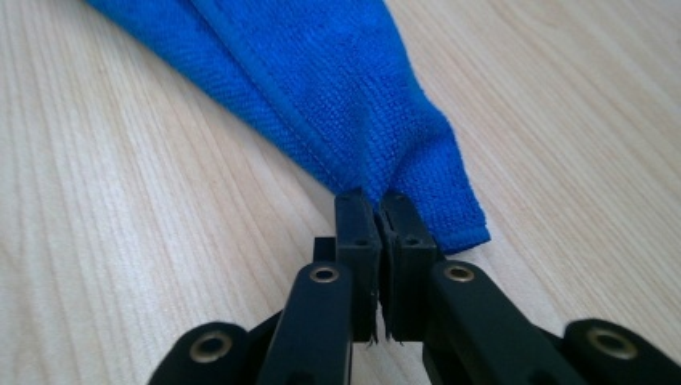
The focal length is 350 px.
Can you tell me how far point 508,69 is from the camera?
155mm

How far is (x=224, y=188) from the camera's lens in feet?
0.384

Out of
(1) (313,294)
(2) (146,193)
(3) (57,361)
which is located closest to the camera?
(1) (313,294)

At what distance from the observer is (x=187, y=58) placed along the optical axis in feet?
0.404

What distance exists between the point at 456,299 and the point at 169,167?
3.93 inches

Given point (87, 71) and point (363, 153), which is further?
point (87, 71)

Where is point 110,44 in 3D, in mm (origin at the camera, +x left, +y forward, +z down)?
(89, 134, -57)

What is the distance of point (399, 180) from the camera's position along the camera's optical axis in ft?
0.336

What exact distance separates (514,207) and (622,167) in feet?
0.182

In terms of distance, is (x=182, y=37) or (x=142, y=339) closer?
(x=142, y=339)

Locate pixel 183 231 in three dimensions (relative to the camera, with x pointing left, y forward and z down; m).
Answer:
(0.049, 0.110, 0.012)

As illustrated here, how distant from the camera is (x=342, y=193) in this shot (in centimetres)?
9.8

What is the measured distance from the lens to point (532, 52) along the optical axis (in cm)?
16.2

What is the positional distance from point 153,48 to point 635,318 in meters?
0.197

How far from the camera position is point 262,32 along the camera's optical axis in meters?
0.121

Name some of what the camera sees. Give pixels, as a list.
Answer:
- cloth (338, 72)

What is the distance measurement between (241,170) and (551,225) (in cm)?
11.3

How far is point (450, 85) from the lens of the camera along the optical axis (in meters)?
0.147
